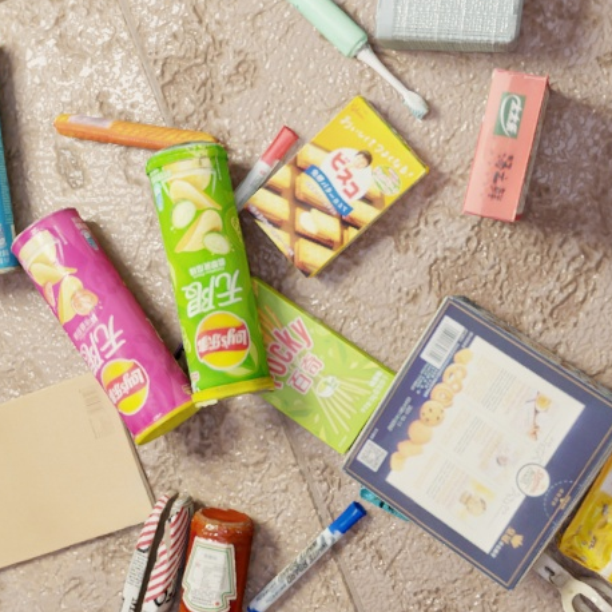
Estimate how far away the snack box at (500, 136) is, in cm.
96.7
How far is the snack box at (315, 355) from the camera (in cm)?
108.0
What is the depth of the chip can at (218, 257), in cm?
104.0
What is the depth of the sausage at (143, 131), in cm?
108.6
